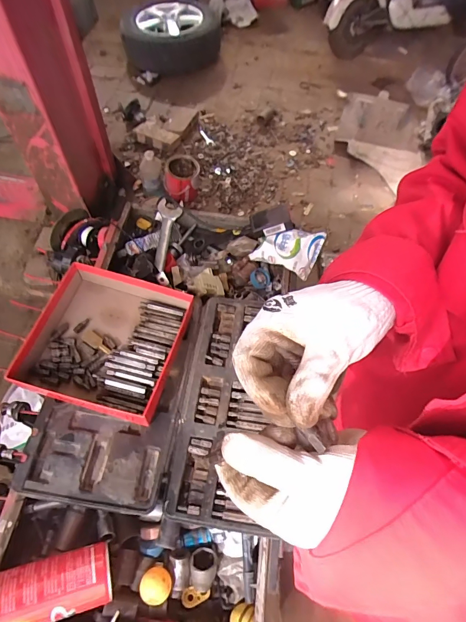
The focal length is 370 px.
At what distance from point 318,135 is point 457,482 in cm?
203.8

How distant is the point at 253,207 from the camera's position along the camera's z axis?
5.424 ft

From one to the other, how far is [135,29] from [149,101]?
28.8 centimetres

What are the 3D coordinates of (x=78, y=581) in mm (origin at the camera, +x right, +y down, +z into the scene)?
(-178, 312, 427)

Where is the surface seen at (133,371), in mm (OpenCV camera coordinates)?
(-147, 89, 542)

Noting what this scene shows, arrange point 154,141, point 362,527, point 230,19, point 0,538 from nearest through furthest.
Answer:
point 362,527
point 0,538
point 154,141
point 230,19

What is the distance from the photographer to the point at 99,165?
1.355m

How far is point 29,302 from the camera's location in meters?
1.343

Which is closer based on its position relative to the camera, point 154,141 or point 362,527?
point 362,527

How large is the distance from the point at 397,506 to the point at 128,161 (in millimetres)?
1735

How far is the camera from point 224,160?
1730mm

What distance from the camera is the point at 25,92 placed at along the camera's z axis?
3.157 feet

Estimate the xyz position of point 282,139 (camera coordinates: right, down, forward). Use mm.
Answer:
(250, -869, 1877)

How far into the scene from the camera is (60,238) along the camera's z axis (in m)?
0.710

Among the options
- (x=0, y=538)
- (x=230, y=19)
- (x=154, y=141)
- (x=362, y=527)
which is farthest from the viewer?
(x=230, y=19)

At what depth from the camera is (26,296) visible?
1336 millimetres

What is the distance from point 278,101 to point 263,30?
55.5 centimetres

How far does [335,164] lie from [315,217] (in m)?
0.398

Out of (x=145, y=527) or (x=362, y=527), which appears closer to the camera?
(x=362, y=527)

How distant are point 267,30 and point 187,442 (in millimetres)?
2540

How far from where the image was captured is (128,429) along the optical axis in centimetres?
53.1

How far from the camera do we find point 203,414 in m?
0.534

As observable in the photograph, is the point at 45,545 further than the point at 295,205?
No
